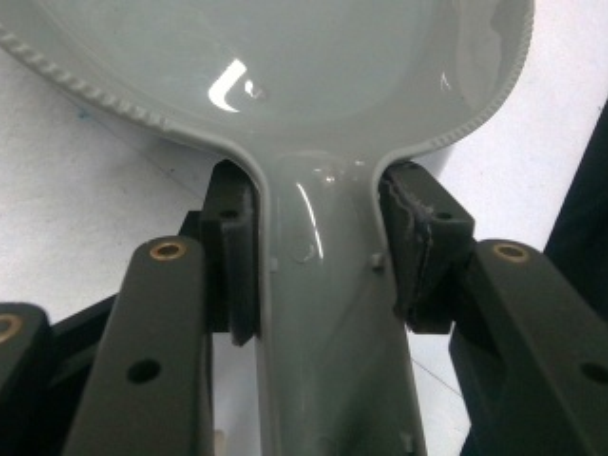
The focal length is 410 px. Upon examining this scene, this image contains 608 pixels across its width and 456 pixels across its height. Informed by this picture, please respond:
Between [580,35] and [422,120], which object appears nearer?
[422,120]

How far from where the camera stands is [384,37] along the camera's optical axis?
0.478ft

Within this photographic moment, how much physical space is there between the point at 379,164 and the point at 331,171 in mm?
12

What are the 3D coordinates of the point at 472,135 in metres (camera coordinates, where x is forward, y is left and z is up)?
(0.165, -0.066, 0.036)

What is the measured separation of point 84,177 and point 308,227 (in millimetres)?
67

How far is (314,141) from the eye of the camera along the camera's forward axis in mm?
113

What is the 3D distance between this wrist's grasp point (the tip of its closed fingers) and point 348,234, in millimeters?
17

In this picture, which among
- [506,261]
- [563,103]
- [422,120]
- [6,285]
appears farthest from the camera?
[563,103]

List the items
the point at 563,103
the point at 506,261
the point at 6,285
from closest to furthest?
the point at 506,261 → the point at 6,285 → the point at 563,103

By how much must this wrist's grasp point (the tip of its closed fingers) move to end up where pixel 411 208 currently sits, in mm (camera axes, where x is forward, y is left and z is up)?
(-20, -22, 0)

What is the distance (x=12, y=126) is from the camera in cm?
10.9

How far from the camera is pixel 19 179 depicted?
10.7cm

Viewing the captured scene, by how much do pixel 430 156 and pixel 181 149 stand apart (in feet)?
0.295

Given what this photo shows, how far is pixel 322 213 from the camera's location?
0.096 m

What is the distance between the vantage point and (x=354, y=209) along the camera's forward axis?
9.8cm

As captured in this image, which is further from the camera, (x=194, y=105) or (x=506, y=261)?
(x=194, y=105)

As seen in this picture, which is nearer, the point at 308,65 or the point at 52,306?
the point at 52,306

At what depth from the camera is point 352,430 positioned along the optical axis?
78 millimetres

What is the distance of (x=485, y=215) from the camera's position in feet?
0.521

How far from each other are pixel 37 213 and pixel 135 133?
0.115 ft

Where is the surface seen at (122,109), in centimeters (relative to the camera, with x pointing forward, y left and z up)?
(8.2, 3.7, 2.4)

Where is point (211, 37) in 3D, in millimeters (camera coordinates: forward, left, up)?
(123, 28, 58)

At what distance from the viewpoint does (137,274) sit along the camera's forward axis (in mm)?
70

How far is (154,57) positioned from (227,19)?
27mm

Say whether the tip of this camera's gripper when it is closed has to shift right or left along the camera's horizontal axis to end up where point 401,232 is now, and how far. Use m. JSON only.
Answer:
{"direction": "right", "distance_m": 0.020}

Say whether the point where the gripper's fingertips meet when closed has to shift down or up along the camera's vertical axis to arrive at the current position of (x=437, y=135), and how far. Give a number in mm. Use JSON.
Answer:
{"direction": "up", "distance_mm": 20}
